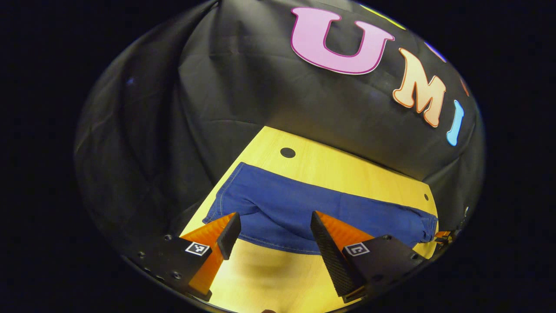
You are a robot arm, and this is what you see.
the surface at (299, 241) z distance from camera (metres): 0.191
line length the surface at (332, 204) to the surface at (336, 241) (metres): 0.205
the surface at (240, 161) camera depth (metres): 0.308
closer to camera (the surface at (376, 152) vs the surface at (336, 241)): surface at (336, 241)
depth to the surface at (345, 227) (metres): 0.098
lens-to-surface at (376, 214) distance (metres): 0.256
